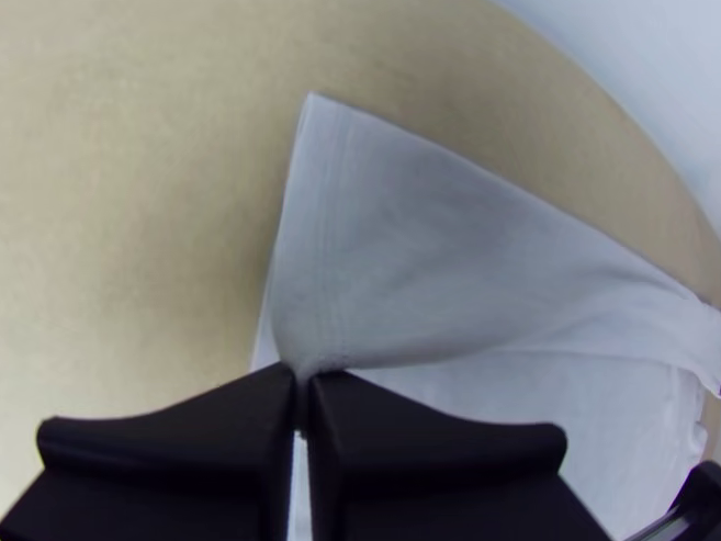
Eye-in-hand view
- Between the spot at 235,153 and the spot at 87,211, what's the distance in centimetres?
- 6.4cm.
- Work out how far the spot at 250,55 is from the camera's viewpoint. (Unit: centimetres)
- 15.1cm.
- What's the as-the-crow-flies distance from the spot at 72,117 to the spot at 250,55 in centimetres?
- 8.6cm.
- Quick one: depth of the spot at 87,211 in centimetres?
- 11.5cm.
